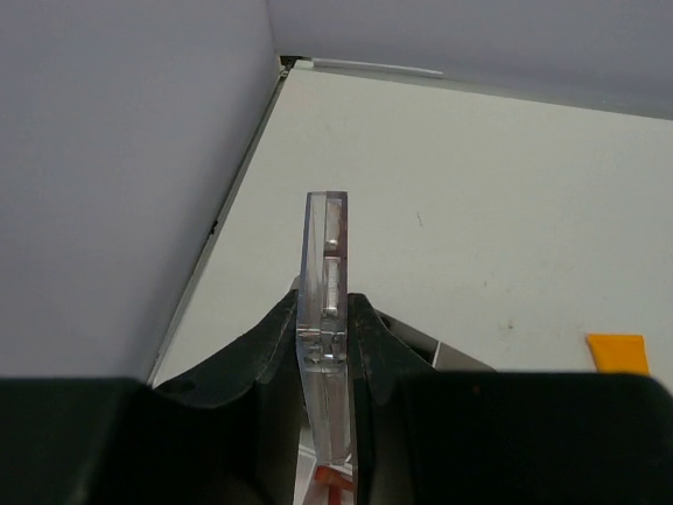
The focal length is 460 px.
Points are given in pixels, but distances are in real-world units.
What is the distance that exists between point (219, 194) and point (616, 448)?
50.0 cm

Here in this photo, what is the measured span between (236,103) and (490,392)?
52.4 centimetres

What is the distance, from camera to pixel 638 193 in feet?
1.474

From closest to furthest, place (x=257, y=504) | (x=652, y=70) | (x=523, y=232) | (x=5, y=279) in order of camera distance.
1. (x=257, y=504)
2. (x=5, y=279)
3. (x=523, y=232)
4. (x=652, y=70)

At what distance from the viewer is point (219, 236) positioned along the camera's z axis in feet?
1.515

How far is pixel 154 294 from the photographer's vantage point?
422 millimetres

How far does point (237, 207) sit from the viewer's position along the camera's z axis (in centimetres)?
47.9

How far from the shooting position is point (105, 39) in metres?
0.306

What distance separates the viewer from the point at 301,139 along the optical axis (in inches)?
20.39

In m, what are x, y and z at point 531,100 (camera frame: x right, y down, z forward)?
(0.228, -0.178, 0.525)

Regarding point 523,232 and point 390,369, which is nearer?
point 390,369

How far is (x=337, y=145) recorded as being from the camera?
510 millimetres

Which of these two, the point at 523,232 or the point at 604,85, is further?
the point at 604,85

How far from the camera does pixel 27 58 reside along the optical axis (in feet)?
0.831

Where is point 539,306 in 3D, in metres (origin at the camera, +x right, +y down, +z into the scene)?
(0.180, 0.048, 0.400)

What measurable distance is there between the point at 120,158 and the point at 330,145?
0.766 ft

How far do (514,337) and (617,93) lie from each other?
13.18 inches

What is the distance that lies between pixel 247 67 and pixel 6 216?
0.337 metres

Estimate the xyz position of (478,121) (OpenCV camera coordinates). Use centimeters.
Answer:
(16.2, -14.8, 51.1)

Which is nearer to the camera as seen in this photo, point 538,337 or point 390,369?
point 390,369

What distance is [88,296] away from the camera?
33.9cm

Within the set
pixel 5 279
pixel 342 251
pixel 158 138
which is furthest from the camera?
pixel 158 138

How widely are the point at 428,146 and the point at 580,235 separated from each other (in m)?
0.180
